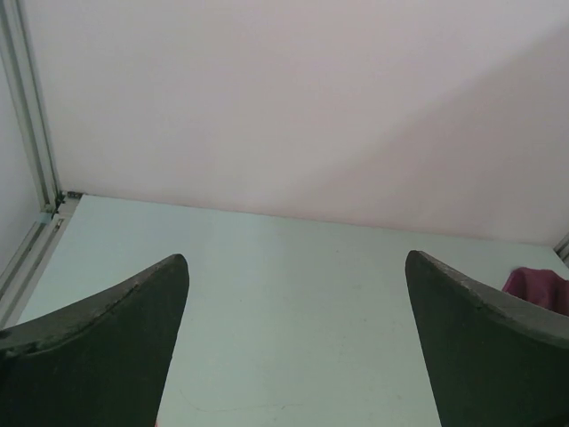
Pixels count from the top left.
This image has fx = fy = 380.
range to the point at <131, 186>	74.8 cm
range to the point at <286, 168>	74.5 cm
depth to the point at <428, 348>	12.1 cm
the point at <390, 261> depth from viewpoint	78.5 cm
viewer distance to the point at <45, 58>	58.9 cm
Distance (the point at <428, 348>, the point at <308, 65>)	57.3 cm
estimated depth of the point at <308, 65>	61.9 cm
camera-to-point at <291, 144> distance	71.3 cm
